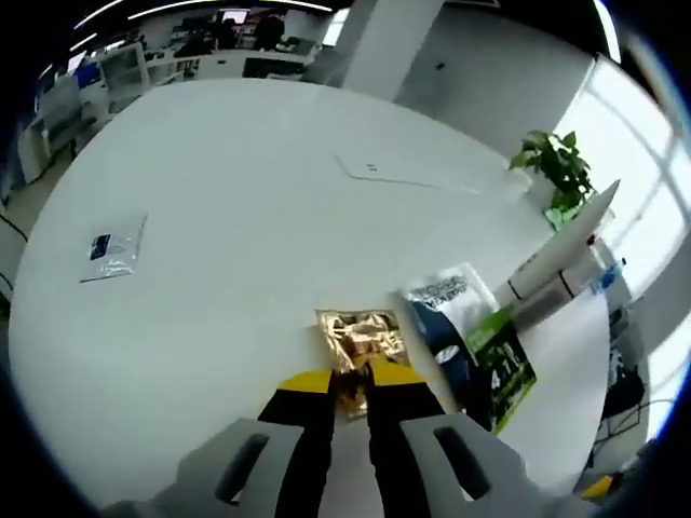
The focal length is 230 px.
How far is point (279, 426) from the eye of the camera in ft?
0.183

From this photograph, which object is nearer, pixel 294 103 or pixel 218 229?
pixel 218 229

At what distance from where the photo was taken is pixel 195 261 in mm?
135

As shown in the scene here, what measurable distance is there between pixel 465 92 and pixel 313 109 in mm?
2692

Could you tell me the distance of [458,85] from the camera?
1957mm

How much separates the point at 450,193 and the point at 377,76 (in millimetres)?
2467

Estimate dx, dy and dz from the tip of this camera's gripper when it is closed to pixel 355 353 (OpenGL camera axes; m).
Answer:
(0.006, -0.007, -0.007)

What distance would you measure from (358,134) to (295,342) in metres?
0.365

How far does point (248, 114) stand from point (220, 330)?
0.355m

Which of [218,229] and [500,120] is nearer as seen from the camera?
[218,229]

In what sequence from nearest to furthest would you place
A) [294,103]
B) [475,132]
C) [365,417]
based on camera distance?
[365,417], [294,103], [475,132]

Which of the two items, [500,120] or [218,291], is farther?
[500,120]

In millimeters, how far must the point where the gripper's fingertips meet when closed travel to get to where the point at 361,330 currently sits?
23

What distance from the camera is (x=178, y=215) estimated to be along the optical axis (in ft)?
0.495

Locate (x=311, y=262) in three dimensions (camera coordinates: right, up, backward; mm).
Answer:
(-28, -3, -168)

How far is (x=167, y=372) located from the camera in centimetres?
8.7

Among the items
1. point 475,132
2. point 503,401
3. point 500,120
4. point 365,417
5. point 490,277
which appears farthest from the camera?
point 475,132

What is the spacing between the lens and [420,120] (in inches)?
27.33

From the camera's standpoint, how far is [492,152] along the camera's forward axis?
1011 mm

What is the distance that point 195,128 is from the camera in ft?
0.780

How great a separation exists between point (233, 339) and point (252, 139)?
0.830 ft

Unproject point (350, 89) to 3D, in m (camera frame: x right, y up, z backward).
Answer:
(0.007, 1.829, -1.972)

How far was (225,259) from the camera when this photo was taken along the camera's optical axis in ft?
0.475

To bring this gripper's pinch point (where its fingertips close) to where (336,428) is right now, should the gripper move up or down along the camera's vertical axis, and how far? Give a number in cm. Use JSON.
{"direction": "down", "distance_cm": 4.5}

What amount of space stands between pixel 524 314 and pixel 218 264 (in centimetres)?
26.5

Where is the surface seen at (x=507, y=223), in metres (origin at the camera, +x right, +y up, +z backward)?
(0.315, 0.070, -0.374)

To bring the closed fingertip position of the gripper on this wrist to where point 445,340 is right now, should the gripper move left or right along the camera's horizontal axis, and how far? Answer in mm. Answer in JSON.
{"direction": "right", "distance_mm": 75}
